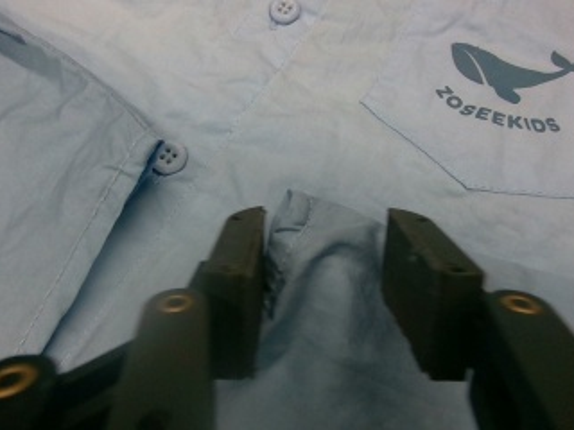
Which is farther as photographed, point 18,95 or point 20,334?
point 18,95

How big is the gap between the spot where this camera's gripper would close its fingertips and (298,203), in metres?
0.012

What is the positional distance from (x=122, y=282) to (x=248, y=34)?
0.099 m

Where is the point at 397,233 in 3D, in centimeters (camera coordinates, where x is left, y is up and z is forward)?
(-2.4, -0.4, 8.3)

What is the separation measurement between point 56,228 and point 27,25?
0.091 metres

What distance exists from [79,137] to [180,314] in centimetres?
9.1

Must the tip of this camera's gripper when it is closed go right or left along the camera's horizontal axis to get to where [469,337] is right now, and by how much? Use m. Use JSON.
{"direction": "right", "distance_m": 0.021}

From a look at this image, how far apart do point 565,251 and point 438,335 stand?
0.069 metres

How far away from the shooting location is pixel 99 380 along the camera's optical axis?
0.196ft

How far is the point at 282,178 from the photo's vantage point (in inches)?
4.75

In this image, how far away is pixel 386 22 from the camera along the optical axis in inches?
5.85

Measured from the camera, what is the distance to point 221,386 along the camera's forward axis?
0.096 meters

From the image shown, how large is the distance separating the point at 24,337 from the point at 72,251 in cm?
2.5

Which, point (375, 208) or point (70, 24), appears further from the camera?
point (70, 24)

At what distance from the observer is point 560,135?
12.6cm

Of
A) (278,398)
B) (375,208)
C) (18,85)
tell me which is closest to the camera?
(278,398)

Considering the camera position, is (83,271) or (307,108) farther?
(307,108)

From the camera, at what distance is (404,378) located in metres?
0.097

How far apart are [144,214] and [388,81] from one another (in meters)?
0.093

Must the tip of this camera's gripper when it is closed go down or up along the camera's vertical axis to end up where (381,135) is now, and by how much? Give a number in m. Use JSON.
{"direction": "up", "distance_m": 0.032}

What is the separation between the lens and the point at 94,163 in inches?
4.60

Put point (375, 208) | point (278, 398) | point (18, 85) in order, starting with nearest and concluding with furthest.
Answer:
1. point (278, 398)
2. point (375, 208)
3. point (18, 85)

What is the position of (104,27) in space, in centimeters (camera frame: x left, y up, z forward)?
(7.0, 7.2, 15.0)

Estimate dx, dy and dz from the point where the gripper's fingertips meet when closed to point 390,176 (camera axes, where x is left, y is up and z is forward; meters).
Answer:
(-0.022, 0.018, 0.008)

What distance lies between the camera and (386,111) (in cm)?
13.1

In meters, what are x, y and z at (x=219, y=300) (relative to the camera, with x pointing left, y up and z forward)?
(0.012, -0.015, 0.070)

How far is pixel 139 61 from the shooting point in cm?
14.2
